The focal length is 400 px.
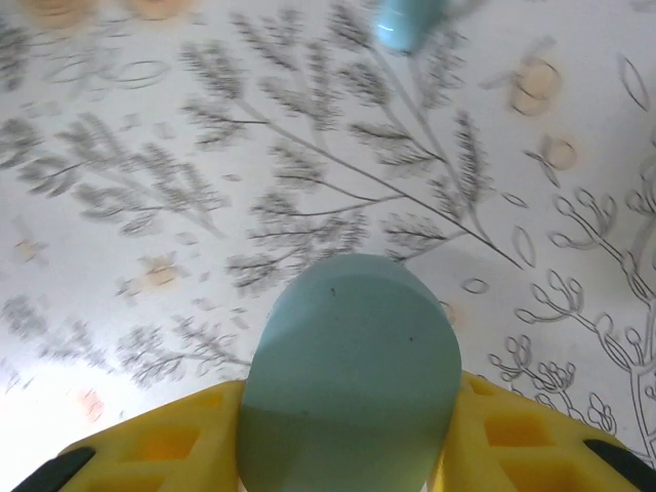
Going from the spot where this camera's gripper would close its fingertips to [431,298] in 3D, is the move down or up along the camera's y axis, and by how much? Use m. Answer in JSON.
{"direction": "up", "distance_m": 0.026}

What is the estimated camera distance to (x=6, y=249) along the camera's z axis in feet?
0.53

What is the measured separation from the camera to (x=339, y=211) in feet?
0.40

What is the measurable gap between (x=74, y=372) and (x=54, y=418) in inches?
1.01

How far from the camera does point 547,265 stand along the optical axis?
4.31 inches

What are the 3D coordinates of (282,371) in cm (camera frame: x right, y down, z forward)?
(-0.9, 2.3, 7.3)

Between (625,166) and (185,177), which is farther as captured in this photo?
(185,177)

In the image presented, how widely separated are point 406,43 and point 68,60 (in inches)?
4.72

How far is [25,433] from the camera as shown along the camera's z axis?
172 mm

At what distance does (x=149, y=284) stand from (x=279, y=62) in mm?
89

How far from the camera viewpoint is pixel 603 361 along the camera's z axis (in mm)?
109

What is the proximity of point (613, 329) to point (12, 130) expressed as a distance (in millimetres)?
214

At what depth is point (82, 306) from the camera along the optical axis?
0.15 meters

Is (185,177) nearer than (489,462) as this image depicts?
No

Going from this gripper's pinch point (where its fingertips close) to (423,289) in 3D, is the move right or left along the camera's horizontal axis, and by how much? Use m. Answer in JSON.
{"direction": "right", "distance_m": 0.017}

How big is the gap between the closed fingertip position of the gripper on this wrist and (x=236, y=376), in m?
0.06

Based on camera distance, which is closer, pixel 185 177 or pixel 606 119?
pixel 606 119

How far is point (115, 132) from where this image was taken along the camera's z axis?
14.0 cm

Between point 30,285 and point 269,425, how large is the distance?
0.14 m

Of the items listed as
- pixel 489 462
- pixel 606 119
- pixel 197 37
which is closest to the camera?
pixel 489 462

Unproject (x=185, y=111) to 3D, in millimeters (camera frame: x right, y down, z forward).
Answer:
(-48, -44, 131)

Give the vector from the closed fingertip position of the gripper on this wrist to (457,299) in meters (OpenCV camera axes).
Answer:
(0.036, -0.020, 0.024)

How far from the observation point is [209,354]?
142 mm

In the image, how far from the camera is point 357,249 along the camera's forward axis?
0.403ft

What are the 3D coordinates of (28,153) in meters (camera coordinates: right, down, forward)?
(-0.116, -0.035, 0.151)

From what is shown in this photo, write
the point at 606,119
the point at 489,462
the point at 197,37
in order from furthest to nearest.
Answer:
the point at 197,37 → the point at 606,119 → the point at 489,462

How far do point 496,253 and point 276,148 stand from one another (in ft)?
0.24
